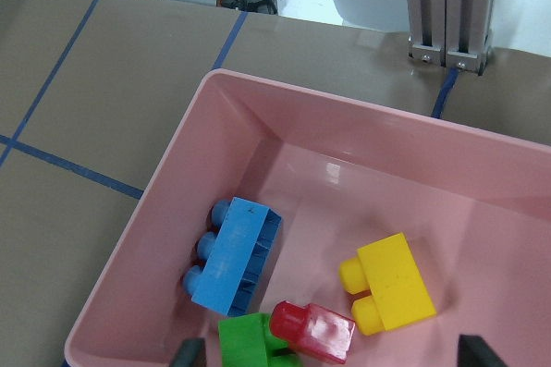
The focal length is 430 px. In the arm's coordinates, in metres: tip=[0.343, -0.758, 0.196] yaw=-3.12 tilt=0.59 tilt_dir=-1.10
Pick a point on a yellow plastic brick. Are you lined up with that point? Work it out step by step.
Yellow plastic brick: at (383, 267)
Where the gripper would land: (386, 364)
Gap right in the picture ≈ 0.008 m
Gap up in the picture ≈ 0.065 m
Picture right, in the arm's axes = (cos(yaw), sin(yaw)) = (cos(-3.12), sin(-3.12)) = (-1.000, -0.022)
Picture up, in the arm's axes = (-sin(yaw), cos(yaw)) = (0.022, -1.000)
Move = gap right · picture right + gap up · picture up = 0.008 · (-1.000, -0.022) + 0.065 · (0.022, -1.000) = (-0.007, -0.065) m
Goal = tip + move = (0.343, -0.758) + (-0.007, -0.065) = (0.336, -0.823) m
Distance to move = √((-0.007)² + (-0.065)²) = 0.065 m
Lined up (within 0.02 m)? 0.065 ≥ 0.02, so no
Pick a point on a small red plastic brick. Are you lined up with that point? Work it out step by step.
Small red plastic brick: at (315, 331)
Where the gripper would land: (386, 364)
Gap right in the picture ≈ -0.044 m
Gap up in the picture ≈ 0.022 m
Picture right, in the arm's axes = (cos(yaw), sin(yaw)) = (cos(-3.12), sin(-3.12)) = (-1.000, -0.022)
Picture up, in the arm's axes = (-sin(yaw), cos(yaw)) = (0.022, -1.000)
Move = gap right · picture right + gap up · picture up = -0.044 · (-1.000, -0.022) + 0.022 · (0.022, -1.000) = (0.044, -0.021) m
Goal = tip + move = (0.343, -0.758) + (0.044, -0.021) = (0.387, -0.779) m
Distance to move = √(0.044² + (-0.021)²) = 0.049 m
Lined up (within 0.02 m)? 0.049 ≥ 0.02, so no
